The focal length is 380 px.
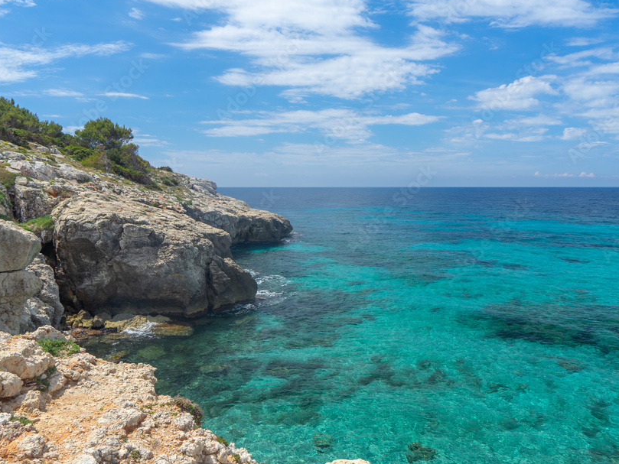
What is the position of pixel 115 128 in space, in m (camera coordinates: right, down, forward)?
(-30.20, -16.19, 59.16)

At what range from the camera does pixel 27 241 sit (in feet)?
55.2

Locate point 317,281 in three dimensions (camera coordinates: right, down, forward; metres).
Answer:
(0.86, 5.21, 39.81)

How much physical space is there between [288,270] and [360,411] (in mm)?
27597

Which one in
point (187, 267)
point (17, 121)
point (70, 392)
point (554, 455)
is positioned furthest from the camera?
point (17, 121)

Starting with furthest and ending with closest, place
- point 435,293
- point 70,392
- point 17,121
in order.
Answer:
point 17,121 > point 435,293 > point 70,392

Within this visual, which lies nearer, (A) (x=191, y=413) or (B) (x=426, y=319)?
(A) (x=191, y=413)

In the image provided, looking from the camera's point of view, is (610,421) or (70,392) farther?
(610,421)

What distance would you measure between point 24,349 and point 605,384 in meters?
26.2

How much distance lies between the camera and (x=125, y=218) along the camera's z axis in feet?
93.5

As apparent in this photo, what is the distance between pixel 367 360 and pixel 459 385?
17.0 ft

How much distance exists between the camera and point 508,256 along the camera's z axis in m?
51.5

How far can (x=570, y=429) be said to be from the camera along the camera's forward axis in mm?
16752

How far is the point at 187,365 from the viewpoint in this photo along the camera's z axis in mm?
21698

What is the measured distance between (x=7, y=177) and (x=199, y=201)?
3052 centimetres

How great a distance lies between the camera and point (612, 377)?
69.3 ft

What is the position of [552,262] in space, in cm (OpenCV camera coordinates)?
(3017, 384, 4784)

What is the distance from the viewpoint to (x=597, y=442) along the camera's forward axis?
52.5ft

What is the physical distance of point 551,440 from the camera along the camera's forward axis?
631 inches

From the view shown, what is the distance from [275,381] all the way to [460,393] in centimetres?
950

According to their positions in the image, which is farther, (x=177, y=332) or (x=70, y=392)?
(x=177, y=332)

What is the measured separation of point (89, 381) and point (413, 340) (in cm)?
1985

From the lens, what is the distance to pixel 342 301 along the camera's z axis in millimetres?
33489
